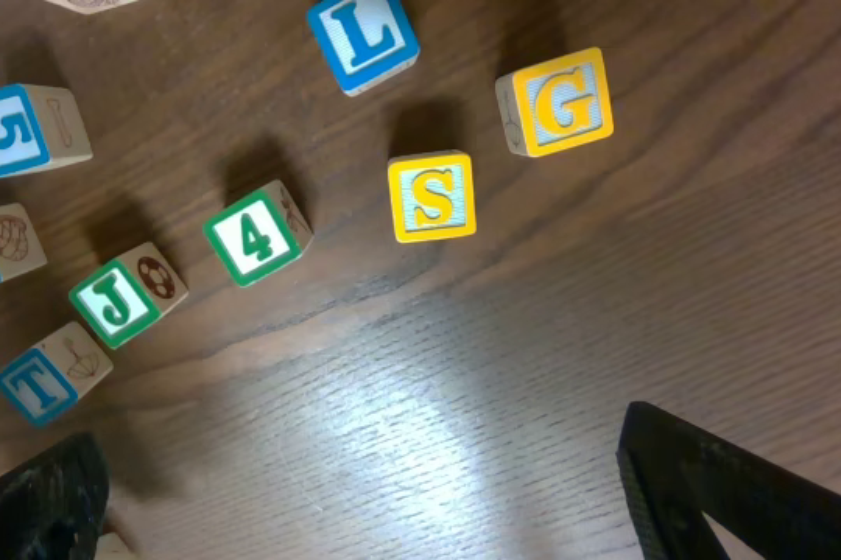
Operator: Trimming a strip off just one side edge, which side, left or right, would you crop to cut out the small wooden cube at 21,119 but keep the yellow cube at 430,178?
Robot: left
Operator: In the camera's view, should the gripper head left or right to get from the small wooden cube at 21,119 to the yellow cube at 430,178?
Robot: right
